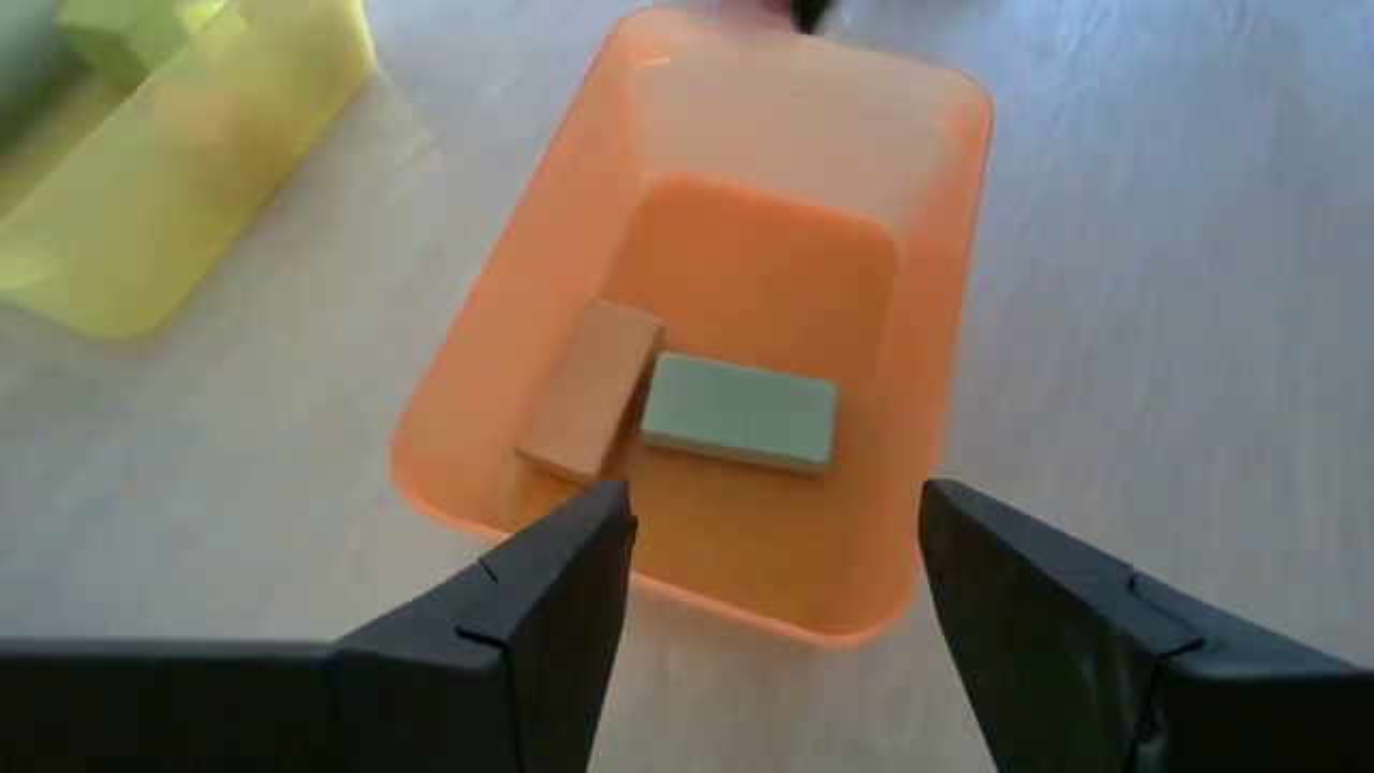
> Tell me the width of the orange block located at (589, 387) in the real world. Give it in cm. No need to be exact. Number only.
3
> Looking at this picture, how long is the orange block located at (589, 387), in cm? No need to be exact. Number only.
6
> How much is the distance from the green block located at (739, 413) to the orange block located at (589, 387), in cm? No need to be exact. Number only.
5
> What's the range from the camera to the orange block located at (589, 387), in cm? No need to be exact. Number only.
22
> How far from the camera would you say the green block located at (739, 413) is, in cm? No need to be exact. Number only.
22
